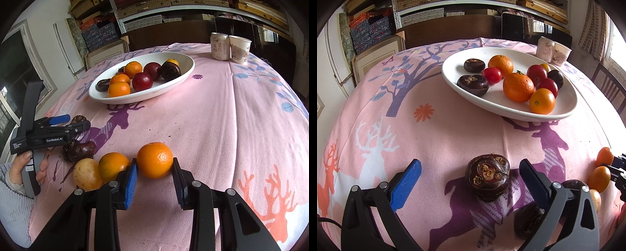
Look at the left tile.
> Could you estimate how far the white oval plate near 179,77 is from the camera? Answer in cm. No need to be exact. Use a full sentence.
The distance between the lens and the white oval plate near 179,77 is 17 cm.
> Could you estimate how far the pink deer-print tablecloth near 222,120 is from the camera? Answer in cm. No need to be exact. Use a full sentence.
The distance between the lens and the pink deer-print tablecloth near 222,120 is 15 cm.
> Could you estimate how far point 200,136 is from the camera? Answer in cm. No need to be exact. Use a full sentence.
The distance between the lens and point 200,136 is 14 cm.
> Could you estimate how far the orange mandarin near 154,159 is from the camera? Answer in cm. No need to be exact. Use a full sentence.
The distance between the lens and the orange mandarin near 154,159 is 10 cm.
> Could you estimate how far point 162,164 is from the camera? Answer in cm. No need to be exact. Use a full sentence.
The distance between the lens and point 162,164 is 10 cm.
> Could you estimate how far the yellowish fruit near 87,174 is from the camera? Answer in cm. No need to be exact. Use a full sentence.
The distance between the lens and the yellowish fruit near 87,174 is 11 cm.
